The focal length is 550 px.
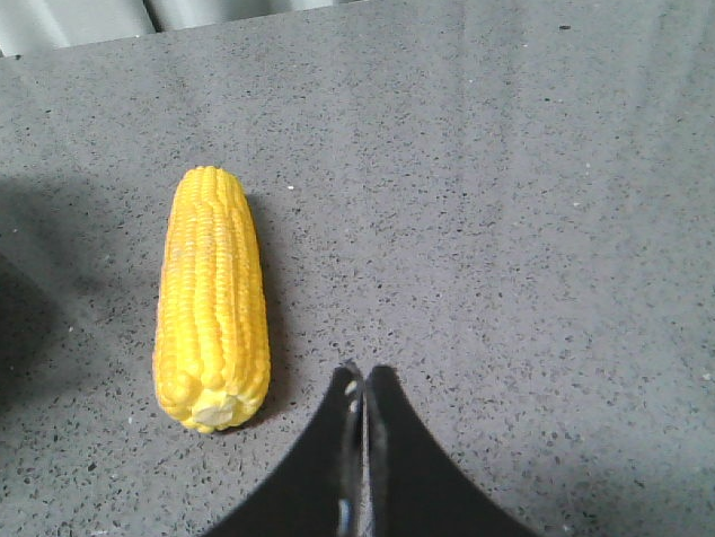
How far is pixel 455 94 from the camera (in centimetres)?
41.4

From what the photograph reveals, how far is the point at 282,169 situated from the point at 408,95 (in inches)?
4.66

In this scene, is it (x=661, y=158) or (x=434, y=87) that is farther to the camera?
(x=434, y=87)

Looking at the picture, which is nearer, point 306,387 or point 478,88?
point 306,387

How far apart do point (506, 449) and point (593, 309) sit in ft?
0.291

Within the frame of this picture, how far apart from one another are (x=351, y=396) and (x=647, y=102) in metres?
0.373

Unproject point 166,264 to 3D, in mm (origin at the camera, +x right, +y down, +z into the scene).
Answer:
(-94, -2, 274)

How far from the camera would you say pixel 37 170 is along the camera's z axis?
409 millimetres

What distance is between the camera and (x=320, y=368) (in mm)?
276

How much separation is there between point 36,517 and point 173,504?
0.061m

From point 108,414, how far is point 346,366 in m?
0.118

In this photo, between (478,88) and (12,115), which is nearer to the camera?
(478,88)

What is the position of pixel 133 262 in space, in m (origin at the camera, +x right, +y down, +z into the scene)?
(-0.136, -0.004, 0.338)

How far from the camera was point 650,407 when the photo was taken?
0.244 m

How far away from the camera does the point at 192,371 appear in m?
0.228

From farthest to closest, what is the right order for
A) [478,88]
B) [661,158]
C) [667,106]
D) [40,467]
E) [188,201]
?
[478,88] → [667,106] → [661,158] → [188,201] → [40,467]

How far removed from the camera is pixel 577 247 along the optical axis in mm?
306

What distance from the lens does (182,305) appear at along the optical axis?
24.8 centimetres

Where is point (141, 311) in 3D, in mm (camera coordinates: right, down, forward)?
(-121, 24, 312)

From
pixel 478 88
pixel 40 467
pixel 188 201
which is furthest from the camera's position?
pixel 478 88

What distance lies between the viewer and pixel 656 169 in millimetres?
338

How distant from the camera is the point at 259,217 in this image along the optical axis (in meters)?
0.351

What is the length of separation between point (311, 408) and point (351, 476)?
0.613 feet
